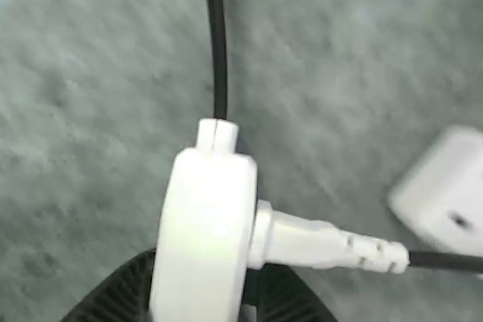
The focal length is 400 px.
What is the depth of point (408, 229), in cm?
12.1
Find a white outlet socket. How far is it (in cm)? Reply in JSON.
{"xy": [449, 198], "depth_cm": 9.8}
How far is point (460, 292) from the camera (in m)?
0.128
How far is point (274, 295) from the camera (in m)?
0.104
